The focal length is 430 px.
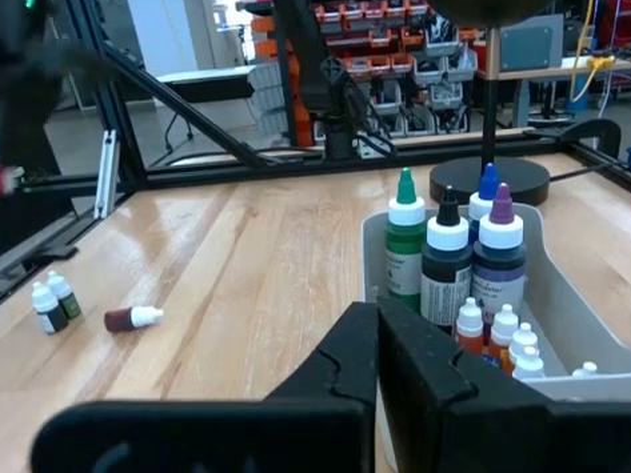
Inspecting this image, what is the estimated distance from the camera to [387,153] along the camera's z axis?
0.703 m

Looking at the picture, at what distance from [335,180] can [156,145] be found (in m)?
3.297

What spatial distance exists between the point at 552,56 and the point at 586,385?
2148 mm

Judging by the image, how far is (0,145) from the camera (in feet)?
1.142

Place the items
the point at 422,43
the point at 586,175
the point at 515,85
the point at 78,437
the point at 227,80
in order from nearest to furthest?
the point at 78,437 < the point at 586,175 < the point at 422,43 < the point at 515,85 < the point at 227,80

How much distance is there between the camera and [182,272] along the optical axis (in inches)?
18.61

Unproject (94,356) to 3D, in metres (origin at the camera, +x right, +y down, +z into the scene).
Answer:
(-0.183, 0.100, 0.363)

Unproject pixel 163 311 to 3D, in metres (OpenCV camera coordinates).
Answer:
(-0.142, 0.070, 0.411)

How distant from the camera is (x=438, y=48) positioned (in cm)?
191.9

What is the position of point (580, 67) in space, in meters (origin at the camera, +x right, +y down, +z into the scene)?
(1.195, -0.762, 1.875)

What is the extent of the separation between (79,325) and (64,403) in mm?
102

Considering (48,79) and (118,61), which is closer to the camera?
(48,79)

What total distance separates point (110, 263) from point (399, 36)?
185.1 centimetres

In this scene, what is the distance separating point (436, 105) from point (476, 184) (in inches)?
65.14

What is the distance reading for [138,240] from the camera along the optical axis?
0.562 m

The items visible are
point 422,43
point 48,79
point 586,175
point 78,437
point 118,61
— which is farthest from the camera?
point 422,43

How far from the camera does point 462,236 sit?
0.279m

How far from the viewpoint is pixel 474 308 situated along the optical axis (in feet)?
0.943

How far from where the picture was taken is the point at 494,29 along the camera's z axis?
475 millimetres

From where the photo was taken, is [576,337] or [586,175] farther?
[586,175]

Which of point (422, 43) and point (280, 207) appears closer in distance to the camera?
point (280, 207)

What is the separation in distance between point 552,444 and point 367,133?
720mm

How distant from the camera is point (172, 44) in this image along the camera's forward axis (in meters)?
4.442
